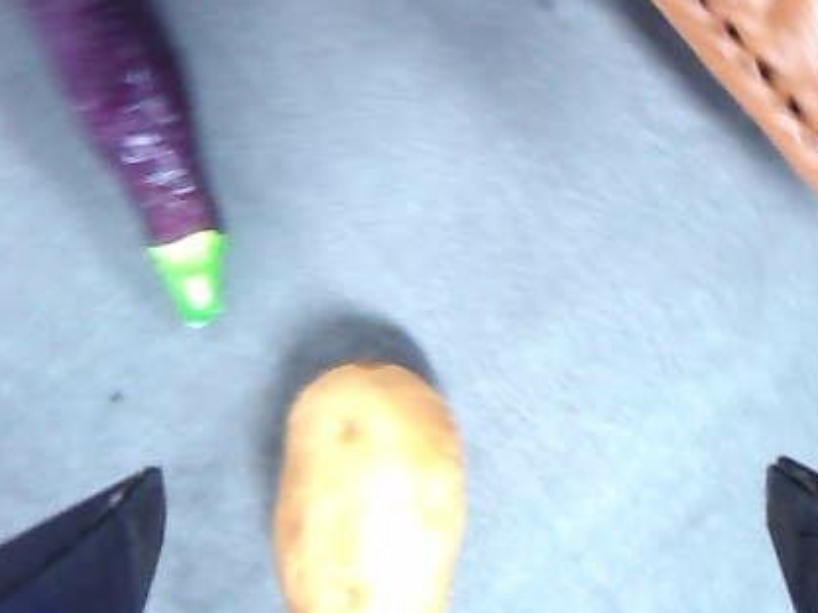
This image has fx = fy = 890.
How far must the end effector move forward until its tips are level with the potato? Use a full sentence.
The approach-axis offset between the TCP and the potato is 11.3 cm.
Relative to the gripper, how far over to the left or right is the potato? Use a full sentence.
The horizontal offset in the image from the tool tip to the potato is 2.8 cm left.
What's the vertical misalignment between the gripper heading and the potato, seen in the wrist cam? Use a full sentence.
In the tool frame, the up-or-down offset from the tool line to the potato is 7.4 cm down.
